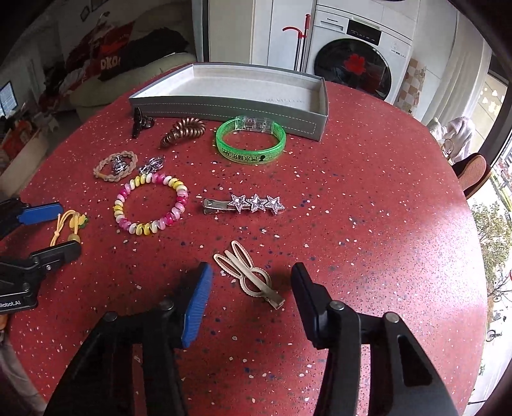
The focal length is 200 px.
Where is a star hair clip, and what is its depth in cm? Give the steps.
Pixel: (255, 203)
Edges: (203, 204), (282, 204)
Size in the image = 282 − 203 = 79 px
Actual size ≈ 6.1 cm
Distance from the camera = focal length × actual size / size in the image = 200 × 6.1 / 79 = 15.4 cm
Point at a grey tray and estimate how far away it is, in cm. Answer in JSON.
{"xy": [207, 91], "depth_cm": 28.7}
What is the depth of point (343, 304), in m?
0.074
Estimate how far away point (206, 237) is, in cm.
14.1
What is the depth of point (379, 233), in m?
0.149
